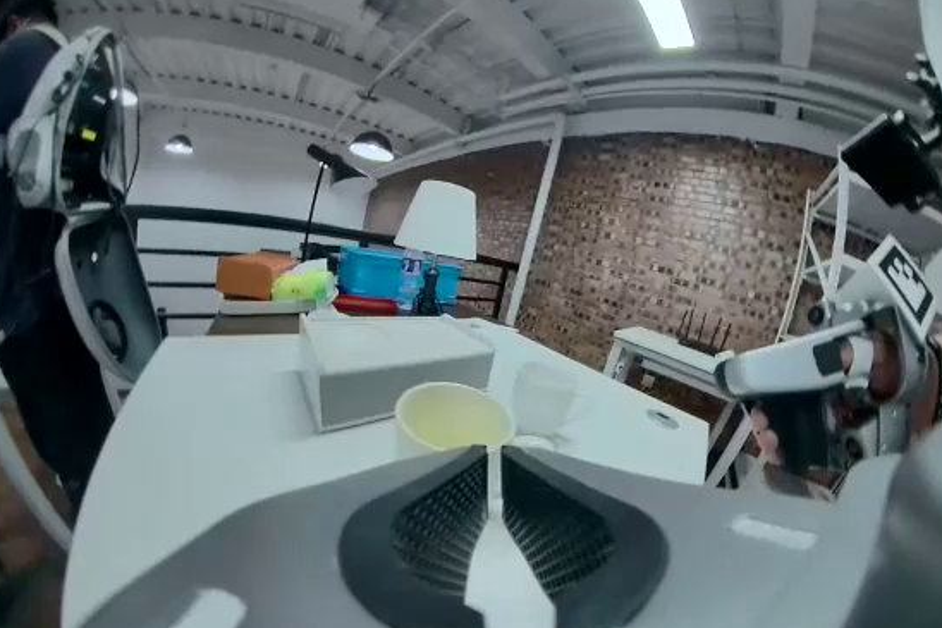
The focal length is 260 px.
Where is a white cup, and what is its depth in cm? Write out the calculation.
Location: (545, 391)
Opposite edges: (512, 395), (573, 405)
Apparent size = √((573 − 512)² + (405 − 395)²) = 62 px
Physical size ≈ 7.4 cm
Distance = focal length × physical size ÷ apparent size = 260 × 7.4 ÷ 62 = 31.0 cm
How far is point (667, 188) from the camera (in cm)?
169.1
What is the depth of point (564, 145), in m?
2.289
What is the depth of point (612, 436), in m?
0.344
